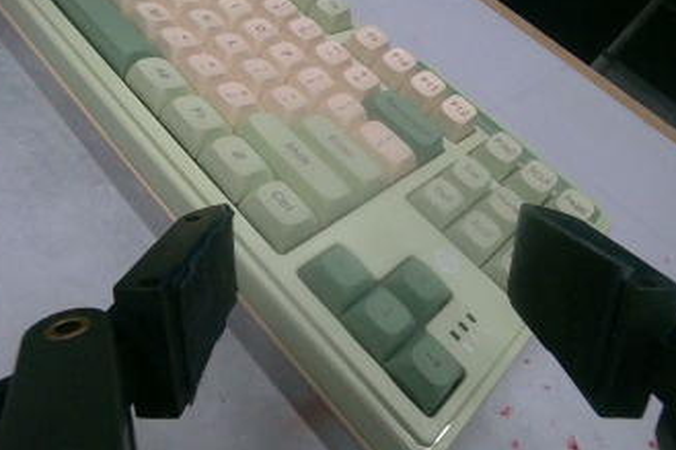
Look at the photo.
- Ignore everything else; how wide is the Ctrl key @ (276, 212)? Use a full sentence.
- The real width of the Ctrl key @ (276, 212) is roughly 2.2 cm.
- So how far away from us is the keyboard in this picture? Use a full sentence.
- Relative to the camera, the keyboard sits at a depth of 17.8 cm.
